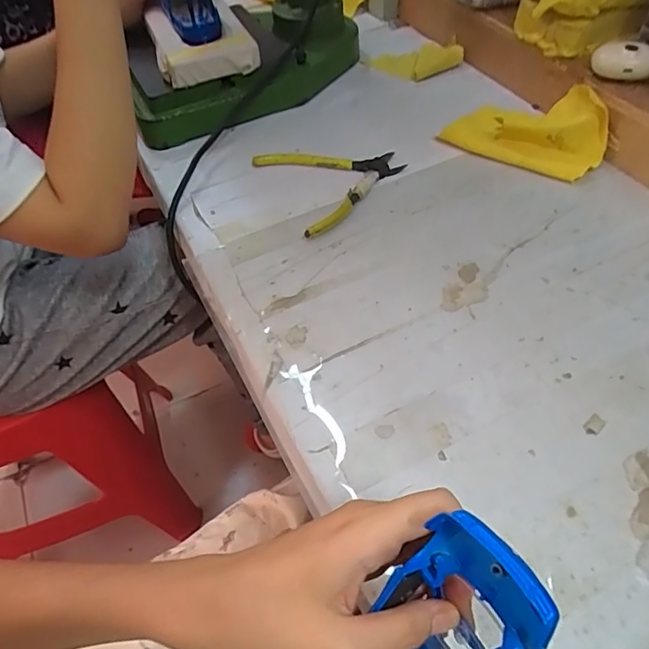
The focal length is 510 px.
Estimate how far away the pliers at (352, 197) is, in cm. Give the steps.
Edges: (252, 165), (407, 165)
Real size across the line of sight: about 15.8 cm
Size in pixels = 407 - 252 = 155 px
Distance from the camera = focal length * real size / size in pixels = 510 * 15.8 / 155 = 52.0 cm
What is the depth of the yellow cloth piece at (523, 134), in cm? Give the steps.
Edges: (438, 139), (602, 101)
Real size across the line of sight: about 18.0 cm
Size in pixels = sqrt((602 - 438)^2 + (139 - 101)^2) = 168 px
Distance from the camera = focal length * real size / size in pixels = 510 * 18.0 / 168 = 54.6 cm
